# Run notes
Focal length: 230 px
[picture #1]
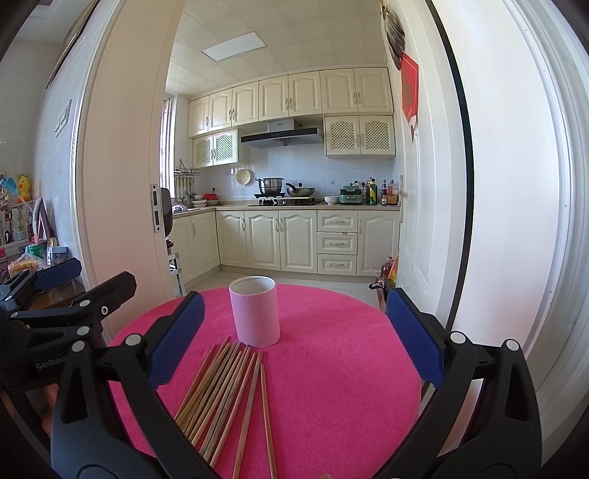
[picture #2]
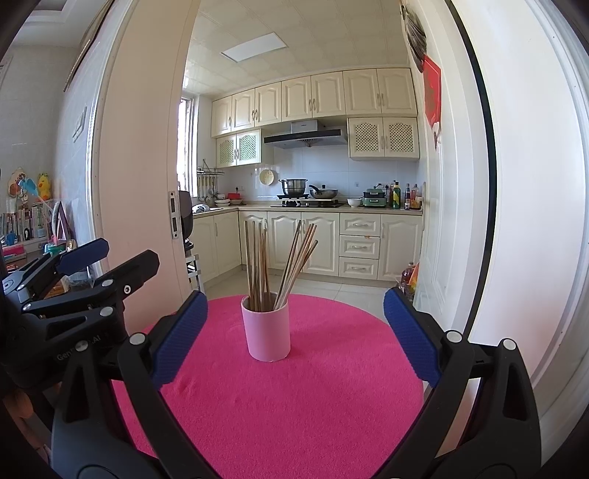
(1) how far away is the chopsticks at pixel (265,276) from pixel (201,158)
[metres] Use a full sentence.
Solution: As the crow flies, pixel (201,158) to the chopsticks at pixel (265,276) is 2.79m.
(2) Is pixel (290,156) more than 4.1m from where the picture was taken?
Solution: Nope.
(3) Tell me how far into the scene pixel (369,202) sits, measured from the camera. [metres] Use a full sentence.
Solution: Pixel (369,202) has a depth from the camera of 2.20m.
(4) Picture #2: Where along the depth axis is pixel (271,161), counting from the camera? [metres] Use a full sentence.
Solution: The distance from the camera to pixel (271,161) comes out to 2.91m.
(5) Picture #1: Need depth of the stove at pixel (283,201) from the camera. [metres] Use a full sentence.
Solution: The z-distance from the camera to the stove at pixel (283,201) is 2.51m.
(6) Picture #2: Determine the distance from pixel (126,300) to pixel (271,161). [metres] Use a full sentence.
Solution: From pixel (126,300) to pixel (271,161) it is 2.67m.
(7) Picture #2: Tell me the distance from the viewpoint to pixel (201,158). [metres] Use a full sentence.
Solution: Pixel (201,158) is at a depth of 2.73m.
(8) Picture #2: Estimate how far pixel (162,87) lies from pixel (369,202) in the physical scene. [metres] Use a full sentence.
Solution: The real-world distance between pixel (369,202) and pixel (162,87) is approximately 2.05m.
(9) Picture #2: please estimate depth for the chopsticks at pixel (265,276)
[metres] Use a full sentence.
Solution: The chopsticks at pixel (265,276) appear at a camera distance of 0.42m.
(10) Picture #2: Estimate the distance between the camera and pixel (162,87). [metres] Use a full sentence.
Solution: By my estimate, pixel (162,87) is 0.50m from the camera.
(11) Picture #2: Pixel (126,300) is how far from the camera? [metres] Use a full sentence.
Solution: The image puts pixel (126,300) at a depth of 0.45m.
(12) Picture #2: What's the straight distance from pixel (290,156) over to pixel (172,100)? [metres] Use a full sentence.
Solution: Going straight from pixel (290,156) to pixel (172,100) covers 2.33m.
